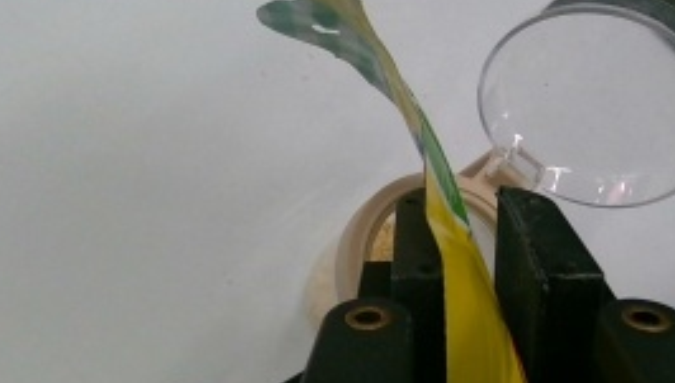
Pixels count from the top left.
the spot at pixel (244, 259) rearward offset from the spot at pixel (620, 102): 106 millimeters.
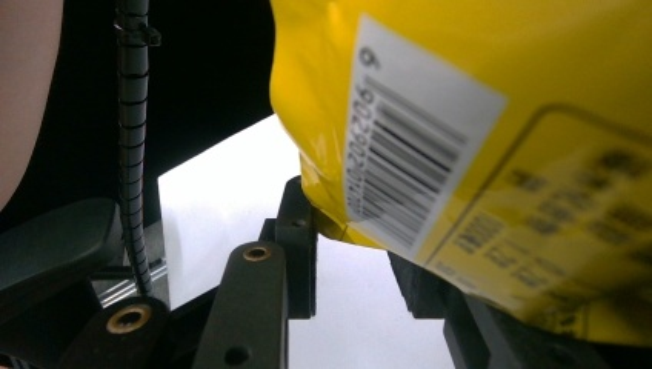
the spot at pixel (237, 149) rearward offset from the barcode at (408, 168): 349 millimeters.
